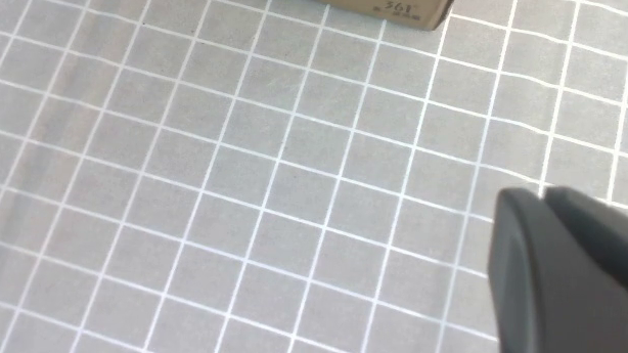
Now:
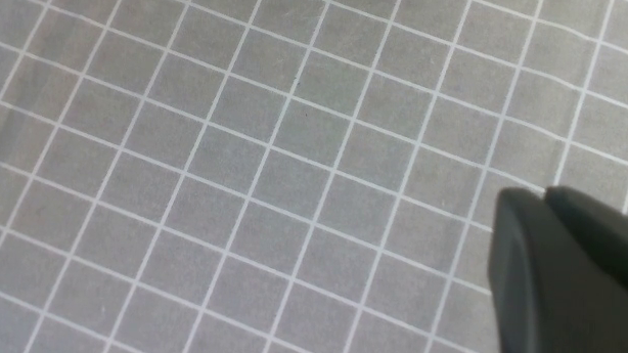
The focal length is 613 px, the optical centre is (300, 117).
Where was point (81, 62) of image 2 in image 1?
[81, 144]
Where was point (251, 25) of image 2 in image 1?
[237, 96]
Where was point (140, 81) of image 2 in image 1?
[137, 157]
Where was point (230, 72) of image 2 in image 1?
[221, 142]
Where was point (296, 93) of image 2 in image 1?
[283, 157]
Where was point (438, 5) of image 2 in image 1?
[408, 65]
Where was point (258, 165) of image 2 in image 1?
[252, 228]
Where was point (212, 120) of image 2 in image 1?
[206, 189]
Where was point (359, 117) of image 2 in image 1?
[344, 174]
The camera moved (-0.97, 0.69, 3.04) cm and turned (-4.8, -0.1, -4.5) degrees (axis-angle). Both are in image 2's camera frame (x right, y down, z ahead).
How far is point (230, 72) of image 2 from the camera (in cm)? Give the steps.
In image 1: (221, 142)
Lens distortion: small
Corrected for the turn = (221, 142) rotated by (4.8, 0.1, 4.5) degrees = (222, 84)
Parallax in y = 84 − 72 = 12 px
Pixels from centre = 84 − 117 = -33 px
Depth = (focal length × move down − pixels from centre × move ahead) / parallax = (613 × 0.69 − (-33) × 3.04) / 12 = (422.97 − (-100.32)) / 12 = 523.29 / 12 = 43.6 cm
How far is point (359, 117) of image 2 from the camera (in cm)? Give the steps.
In image 1: (344, 174)
Lens distortion: small
Corrected for the turn = (344, 174) rotated by (4.8, 0.1, 4.5) degrees = (342, 126)
Parallax in x = 342 − 359 = -17 px
Pixels from centre = 342 − 300 = 42 px
Depth = (focal length × move right − pixels from centre × move ahead) / parallax = (613 × (-0.97) − 42 × 3.04) / (-17) = (-594.61 − 127.68) / (-17) = -722.29 / (-17) = 42.5 cm
